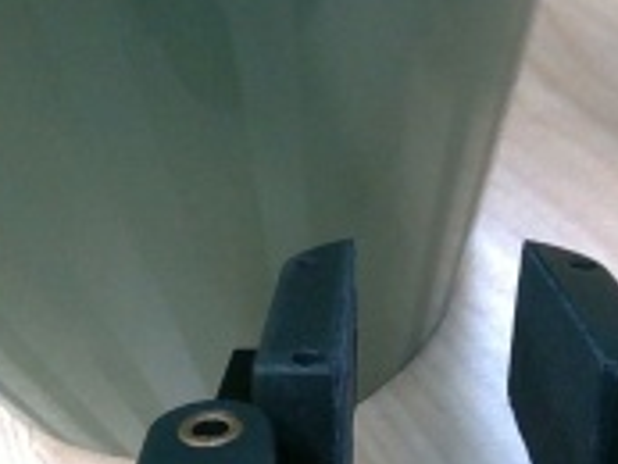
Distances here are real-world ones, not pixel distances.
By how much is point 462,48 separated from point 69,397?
10.9 cm

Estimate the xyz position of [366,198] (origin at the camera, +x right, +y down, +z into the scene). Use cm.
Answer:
(1.0, -0.6, 13.3)

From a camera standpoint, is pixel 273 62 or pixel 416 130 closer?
pixel 273 62

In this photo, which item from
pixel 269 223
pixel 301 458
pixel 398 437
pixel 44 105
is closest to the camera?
pixel 301 458

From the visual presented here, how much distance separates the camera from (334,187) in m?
0.124

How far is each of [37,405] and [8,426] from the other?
0.040 metres

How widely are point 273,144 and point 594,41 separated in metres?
0.223

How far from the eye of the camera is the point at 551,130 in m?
0.266

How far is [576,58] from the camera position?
289 millimetres

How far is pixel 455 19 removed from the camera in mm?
113

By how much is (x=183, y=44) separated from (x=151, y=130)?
1.4 cm

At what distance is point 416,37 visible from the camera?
0.109 meters

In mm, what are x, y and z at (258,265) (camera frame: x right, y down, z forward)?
(-8, 6, 134)

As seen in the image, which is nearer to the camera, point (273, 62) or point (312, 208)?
point (273, 62)

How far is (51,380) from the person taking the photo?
15.8cm

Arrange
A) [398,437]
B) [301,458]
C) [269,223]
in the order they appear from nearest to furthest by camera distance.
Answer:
[301,458] < [269,223] < [398,437]

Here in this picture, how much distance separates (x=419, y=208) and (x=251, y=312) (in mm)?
37

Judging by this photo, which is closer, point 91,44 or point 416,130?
point 91,44

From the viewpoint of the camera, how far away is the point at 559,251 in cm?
10.5

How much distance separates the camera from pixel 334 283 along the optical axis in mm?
92

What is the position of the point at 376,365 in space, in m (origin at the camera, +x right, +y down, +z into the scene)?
(0.017, 0.034, 0.194)

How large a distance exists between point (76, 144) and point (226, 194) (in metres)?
0.022

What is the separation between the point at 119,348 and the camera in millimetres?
146
